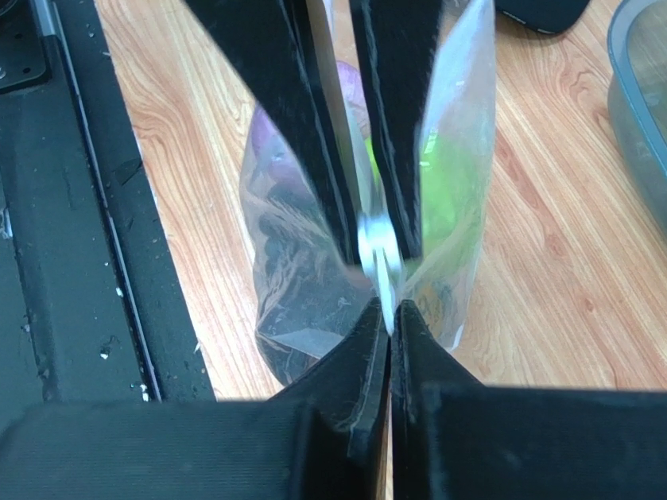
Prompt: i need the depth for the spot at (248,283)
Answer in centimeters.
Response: around 37.4 cm

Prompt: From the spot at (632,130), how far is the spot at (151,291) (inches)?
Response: around 14.1 in

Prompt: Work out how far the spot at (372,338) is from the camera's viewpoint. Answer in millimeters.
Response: around 113 mm

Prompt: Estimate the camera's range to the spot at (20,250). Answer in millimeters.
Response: around 394 mm

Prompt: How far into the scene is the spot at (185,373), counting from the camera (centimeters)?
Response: around 35.7 cm

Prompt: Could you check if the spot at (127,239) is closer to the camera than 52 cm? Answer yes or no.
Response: yes

